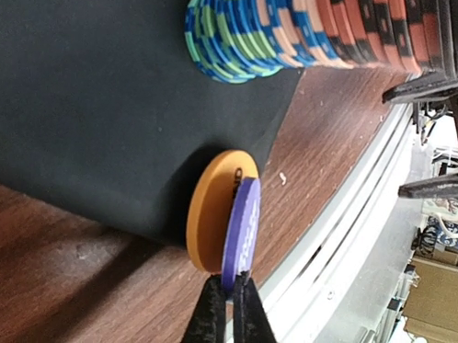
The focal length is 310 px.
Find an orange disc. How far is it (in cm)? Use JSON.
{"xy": [211, 207], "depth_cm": 10.0}
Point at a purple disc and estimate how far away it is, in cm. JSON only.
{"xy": [243, 223], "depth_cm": 9.0}
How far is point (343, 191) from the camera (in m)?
0.231
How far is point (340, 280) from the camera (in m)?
0.259
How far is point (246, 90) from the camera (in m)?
0.126
